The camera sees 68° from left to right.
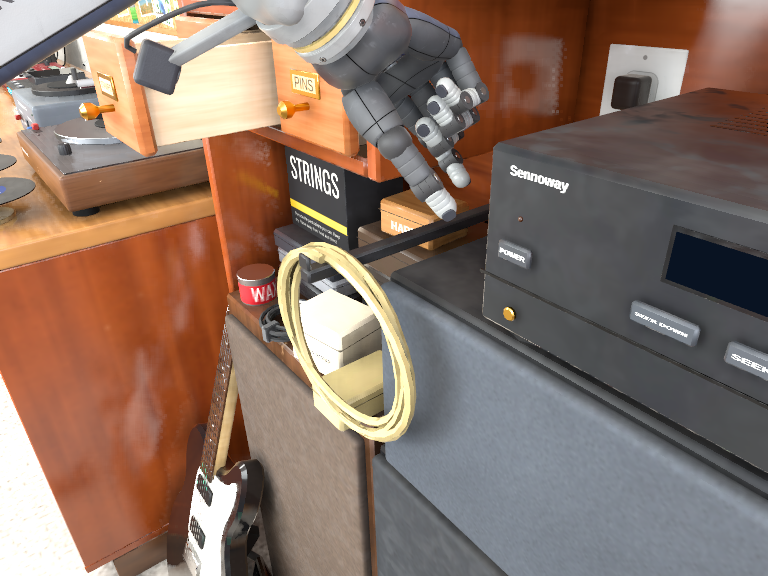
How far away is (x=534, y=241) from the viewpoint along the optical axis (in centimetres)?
35.2

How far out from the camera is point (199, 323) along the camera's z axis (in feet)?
3.691

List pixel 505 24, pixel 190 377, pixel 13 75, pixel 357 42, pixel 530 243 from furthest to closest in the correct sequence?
1. pixel 190 377
2. pixel 505 24
3. pixel 530 243
4. pixel 357 42
5. pixel 13 75

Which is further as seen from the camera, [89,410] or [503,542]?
[89,410]

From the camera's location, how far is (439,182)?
1.243ft

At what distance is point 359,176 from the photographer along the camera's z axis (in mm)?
774

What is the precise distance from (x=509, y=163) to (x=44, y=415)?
3.226 feet

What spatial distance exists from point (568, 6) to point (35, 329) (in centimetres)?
91.0

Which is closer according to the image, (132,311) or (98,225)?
(98,225)

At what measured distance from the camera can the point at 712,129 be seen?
14.53 inches

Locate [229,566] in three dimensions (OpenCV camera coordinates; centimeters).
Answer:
(-27.0, 48.6, 100.3)

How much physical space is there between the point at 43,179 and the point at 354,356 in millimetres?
779

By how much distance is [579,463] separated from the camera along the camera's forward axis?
1.230ft

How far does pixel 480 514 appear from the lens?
0.490 meters

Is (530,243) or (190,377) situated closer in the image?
(530,243)

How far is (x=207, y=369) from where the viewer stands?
1176 mm

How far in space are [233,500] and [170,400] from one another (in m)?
0.274

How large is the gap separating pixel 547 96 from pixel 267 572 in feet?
3.601

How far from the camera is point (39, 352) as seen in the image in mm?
959

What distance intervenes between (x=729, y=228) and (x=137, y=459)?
1.167m

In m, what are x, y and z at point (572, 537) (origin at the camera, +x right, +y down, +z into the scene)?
(0.133, 0.175, 0.404)

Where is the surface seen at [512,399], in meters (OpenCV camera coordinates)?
(0.091, 0.079, 0.409)

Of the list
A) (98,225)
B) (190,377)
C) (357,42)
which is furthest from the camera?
(190,377)
